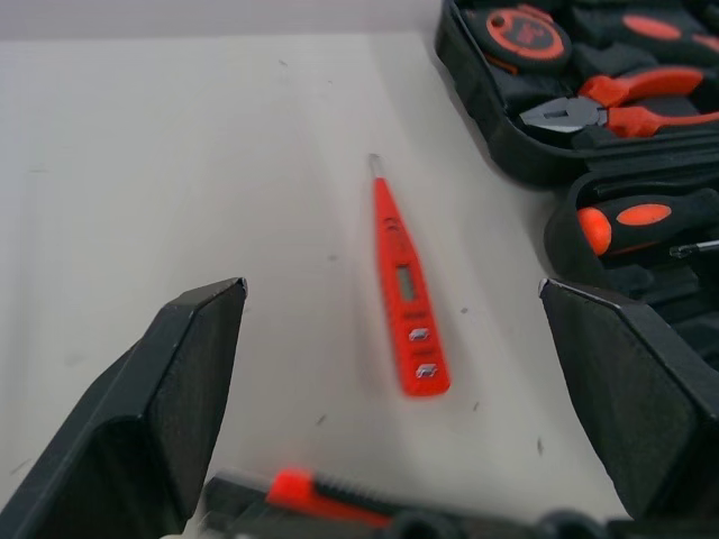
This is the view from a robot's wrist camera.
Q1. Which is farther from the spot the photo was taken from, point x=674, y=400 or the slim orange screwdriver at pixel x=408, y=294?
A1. The slim orange screwdriver at pixel x=408, y=294

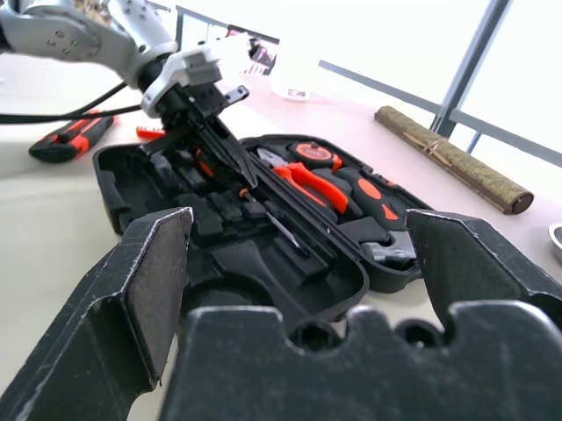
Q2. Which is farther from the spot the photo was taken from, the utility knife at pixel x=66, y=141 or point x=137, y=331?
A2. The utility knife at pixel x=66, y=141

